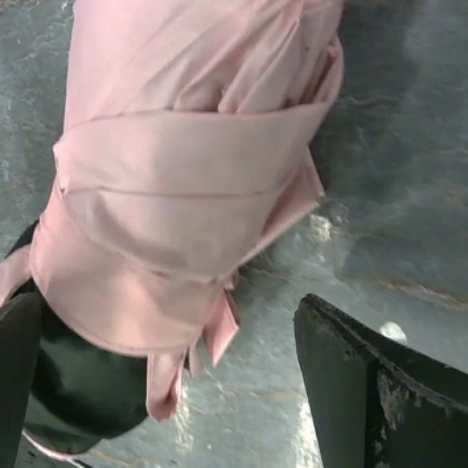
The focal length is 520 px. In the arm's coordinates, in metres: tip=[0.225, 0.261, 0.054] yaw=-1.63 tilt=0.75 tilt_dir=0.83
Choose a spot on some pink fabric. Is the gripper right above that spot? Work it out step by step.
Pink fabric: pixel (206, 72)
Spot straight below the gripper: (166, 307)
Gap right in the picture ≈ 0.014 m
Gap up in the picture ≈ 0.067 m
Picture right, in the arm's axes = (cos(yaw), sin(yaw)) = (cos(-1.63), sin(-1.63)) = (-0.059, -0.998)
Picture up, in the arm's axes = (-sin(yaw), cos(yaw)) = (0.998, -0.059)
Move = gap right · picture right + gap up · picture up = 0.014 · (-0.059, -0.998) + 0.067 · (0.998, -0.059) = (0.066, -0.018) m
New position = tip + move = (0.225, 0.261) + (0.066, -0.018) = (0.291, 0.243) m
Length of the move = √(0.066² + (-0.018)²) = 0.068 m
Lined up (within 0.02 m)? 0.068 ≥ 0.02, so no
